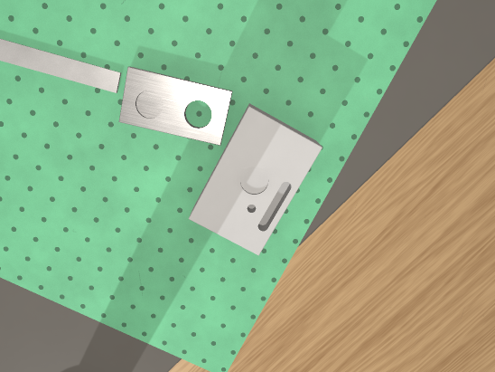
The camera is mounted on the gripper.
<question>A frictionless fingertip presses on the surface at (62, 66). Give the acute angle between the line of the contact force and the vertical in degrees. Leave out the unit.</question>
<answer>0</answer>
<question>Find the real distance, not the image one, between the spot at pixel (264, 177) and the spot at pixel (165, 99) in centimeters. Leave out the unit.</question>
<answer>11.7</answer>
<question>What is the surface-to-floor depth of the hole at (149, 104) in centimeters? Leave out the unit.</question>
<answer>0.4</answer>
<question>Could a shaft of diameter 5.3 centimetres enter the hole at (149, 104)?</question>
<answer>no</answer>
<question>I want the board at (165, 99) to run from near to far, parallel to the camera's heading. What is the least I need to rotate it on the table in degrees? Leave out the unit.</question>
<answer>79</answer>
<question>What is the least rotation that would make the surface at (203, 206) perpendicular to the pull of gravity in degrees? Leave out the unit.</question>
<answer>0</answer>
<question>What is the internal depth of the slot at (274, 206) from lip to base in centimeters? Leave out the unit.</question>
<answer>1.8</answer>
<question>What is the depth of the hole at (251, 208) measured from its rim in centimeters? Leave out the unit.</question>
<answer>1.4</answer>
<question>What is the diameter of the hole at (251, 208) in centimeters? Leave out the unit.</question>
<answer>0.8</answer>
